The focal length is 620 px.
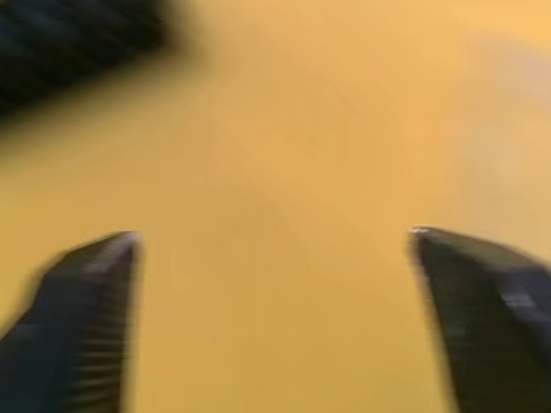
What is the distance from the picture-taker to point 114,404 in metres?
0.078

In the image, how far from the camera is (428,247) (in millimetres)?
102

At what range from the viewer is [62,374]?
2.46 inches

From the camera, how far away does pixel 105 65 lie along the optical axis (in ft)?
0.659

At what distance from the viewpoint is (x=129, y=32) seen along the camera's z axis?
20.2cm

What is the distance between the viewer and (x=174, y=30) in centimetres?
21.5

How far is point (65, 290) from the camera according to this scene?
7.3 centimetres

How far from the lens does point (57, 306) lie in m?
0.070

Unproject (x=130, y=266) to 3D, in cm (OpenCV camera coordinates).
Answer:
(-2.2, 0.9, 9.3)

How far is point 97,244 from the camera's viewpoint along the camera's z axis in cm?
9.5
